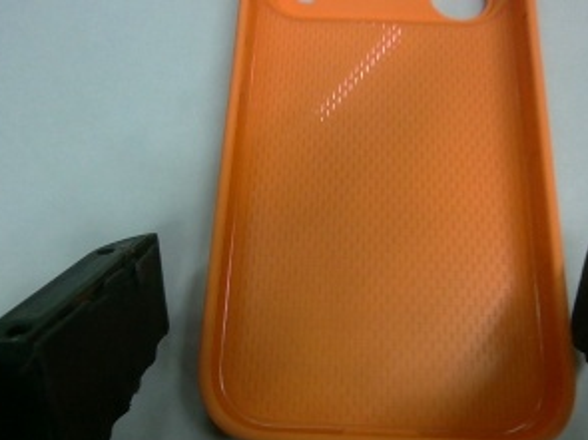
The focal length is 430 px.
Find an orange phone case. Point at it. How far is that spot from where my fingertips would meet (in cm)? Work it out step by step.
Where the fingertips would meet: pixel (365, 268), depth ≈ 11.4 cm
Orange phone case: pixel (385, 333), depth ≈ 9.6 cm
Ahead = object depth − fingertip depth = 9.6 − 11.4 = -1.8 cm
Right of the fingertips ≈ 0.3 cm
Down from the fingertips ≈ 1.3 cm
Distance = √(ahead² + right² + down²) = √((-1.8)² + 0.3² + 1.3²) = 2.2 cm
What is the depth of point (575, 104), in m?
0.115
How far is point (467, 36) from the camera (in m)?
0.118
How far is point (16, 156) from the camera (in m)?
0.112
